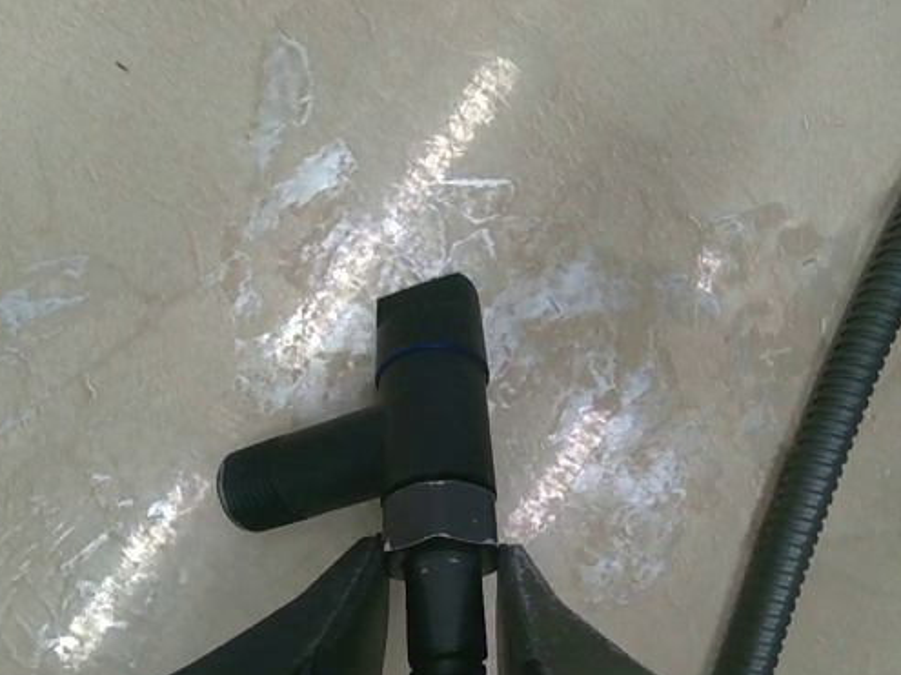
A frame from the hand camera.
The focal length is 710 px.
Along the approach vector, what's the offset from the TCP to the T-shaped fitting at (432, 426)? 2 centimetres
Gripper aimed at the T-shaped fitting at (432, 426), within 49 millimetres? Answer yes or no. yes
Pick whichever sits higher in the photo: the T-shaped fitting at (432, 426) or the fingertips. the T-shaped fitting at (432, 426)
